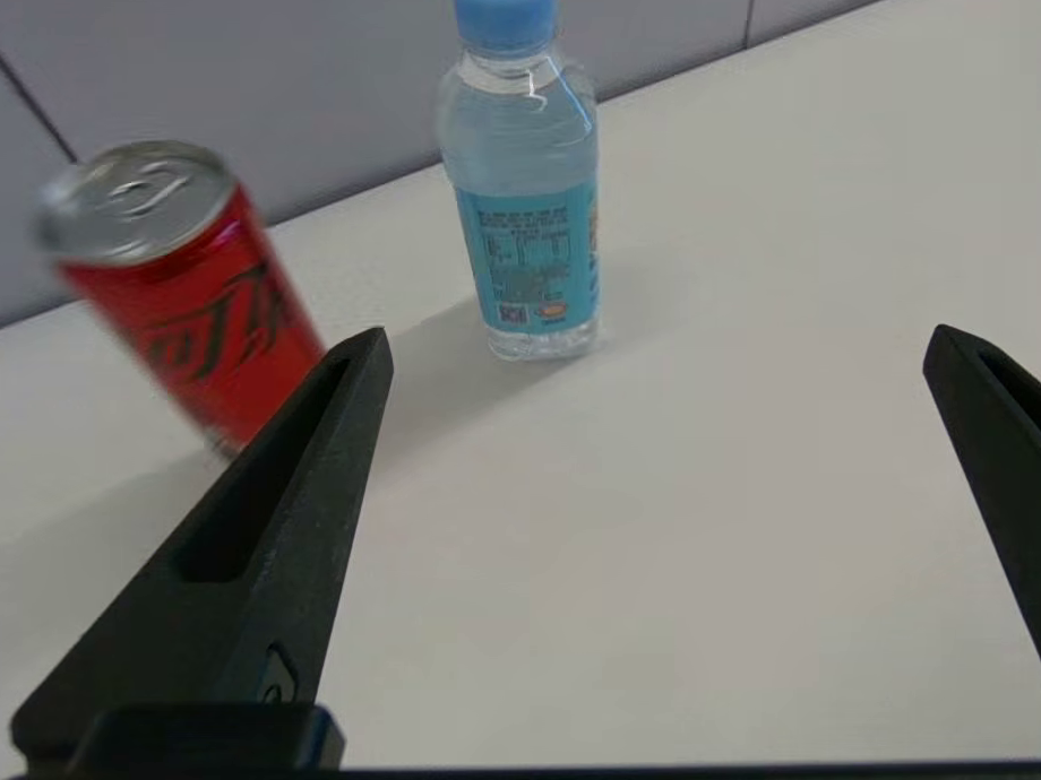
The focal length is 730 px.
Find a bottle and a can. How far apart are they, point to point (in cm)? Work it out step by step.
Bottle: at (518, 97), depth: about 25.1 cm
Can: at (152, 233), depth: about 20.7 cm
Difference in the image plane: about 11.4 cm
Depth difference = 25.1 - 20.7 = 4.4 cm
Total distance = sqrt(difference in the image plane^2 + depth difference^2) = sqrt(11.4^2 + 4.4^2) = 12.2 cm
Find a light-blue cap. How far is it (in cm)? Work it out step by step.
Location: (498, 1)
Opposite edges: (455, 10), (555, 10)
Size in the image = 555 - 455 = 100 px
Physical size: about 3.2 cm
Distance from the camera = focal length * physical size / size in the image = 730 * 3.2 / 100 = 23.4 cm
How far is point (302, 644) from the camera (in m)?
0.082
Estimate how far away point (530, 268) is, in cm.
30.7
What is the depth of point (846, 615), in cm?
29.2
